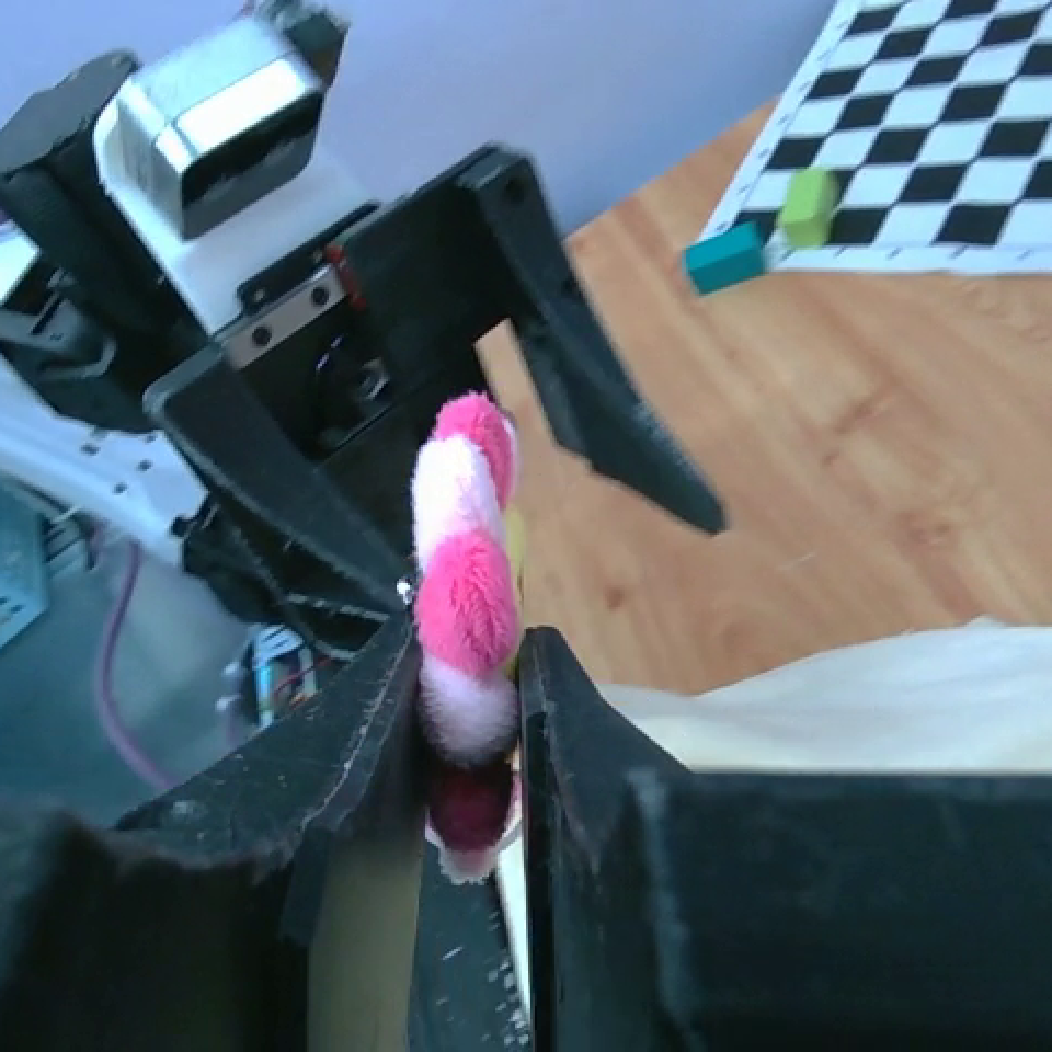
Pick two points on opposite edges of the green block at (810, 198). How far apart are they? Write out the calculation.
Actual size ~ 5.5 cm
Edge pixels: (796, 249), (819, 169)
Size in pixels = sqrt((819 - 796)**2 + (249 - 169)**2) = 83 px
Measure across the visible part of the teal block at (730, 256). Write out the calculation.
Actual size ~ 4.9 cm
Edge pixels: (689, 273), (761, 245)
Size in pixels = sqrt((761 - 689)**2 + (273 - 245)**2) = 77 px
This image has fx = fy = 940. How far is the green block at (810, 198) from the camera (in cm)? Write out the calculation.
Distance = focal length * actual size / size in pixels = 940 * 5.5 / 83 = 62.3 cm
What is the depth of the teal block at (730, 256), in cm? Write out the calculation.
Distance = focal length * actual size / size in pixels = 940 * 4.9 / 77 = 59.8 cm
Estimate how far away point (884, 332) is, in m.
0.550
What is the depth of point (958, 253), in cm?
55.1
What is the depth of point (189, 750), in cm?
64.7
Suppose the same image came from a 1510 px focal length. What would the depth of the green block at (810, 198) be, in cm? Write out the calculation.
Distance = focal length * actual size / size in pixels = 1510 * 5.5 / 83 = 100.1 cm
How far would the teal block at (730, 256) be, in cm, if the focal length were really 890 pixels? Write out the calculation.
Distance = focal length * actual size / size in pixels = 890 * 4.9 / 77 = 56.6 cm
